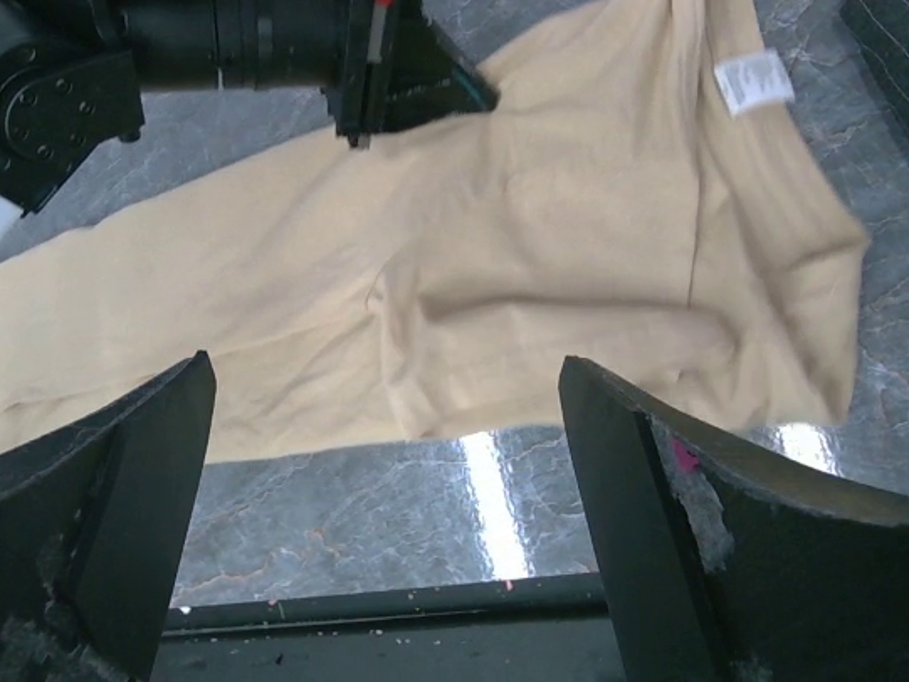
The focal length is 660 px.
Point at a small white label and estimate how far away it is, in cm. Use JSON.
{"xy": [753, 81], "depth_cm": 32.8}
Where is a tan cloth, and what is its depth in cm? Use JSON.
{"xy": [405, 288], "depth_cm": 40.9}
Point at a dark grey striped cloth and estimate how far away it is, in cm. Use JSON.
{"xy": [887, 10], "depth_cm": 28.2}
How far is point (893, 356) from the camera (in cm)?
30.1
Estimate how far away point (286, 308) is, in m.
0.447
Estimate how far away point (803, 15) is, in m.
0.324
